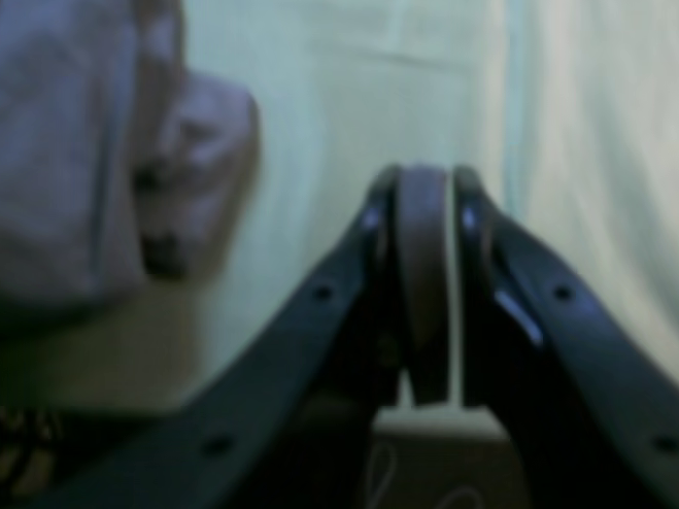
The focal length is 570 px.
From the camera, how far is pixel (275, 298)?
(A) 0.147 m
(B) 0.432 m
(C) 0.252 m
(C)
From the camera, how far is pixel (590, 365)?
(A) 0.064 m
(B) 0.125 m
(A)
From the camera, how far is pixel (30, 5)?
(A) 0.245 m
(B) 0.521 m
(A)
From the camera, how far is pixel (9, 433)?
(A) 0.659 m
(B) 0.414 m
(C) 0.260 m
(C)
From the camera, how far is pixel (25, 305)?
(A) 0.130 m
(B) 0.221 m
(B)
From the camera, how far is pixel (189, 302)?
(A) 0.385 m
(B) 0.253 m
(B)
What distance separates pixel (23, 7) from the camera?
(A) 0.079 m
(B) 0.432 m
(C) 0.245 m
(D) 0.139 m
(C)
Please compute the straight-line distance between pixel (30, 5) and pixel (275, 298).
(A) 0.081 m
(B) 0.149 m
(B)
